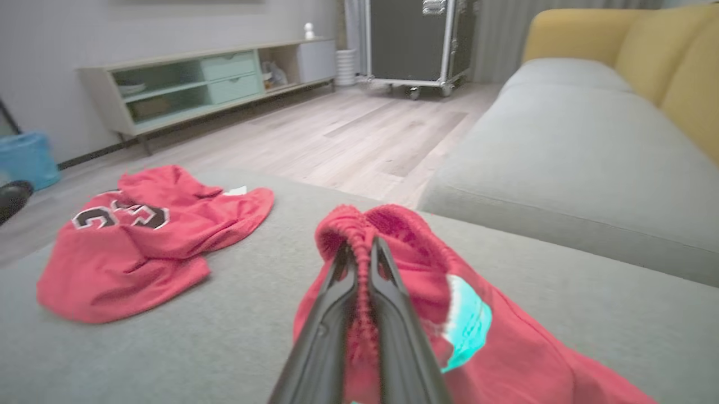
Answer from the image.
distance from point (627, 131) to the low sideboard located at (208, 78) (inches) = 85
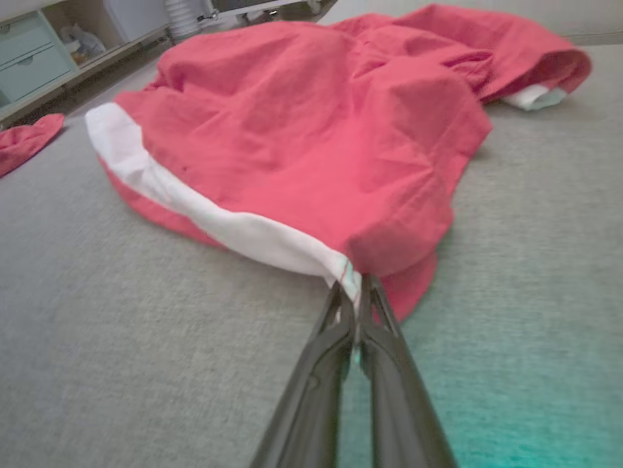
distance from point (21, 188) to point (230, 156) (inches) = 8
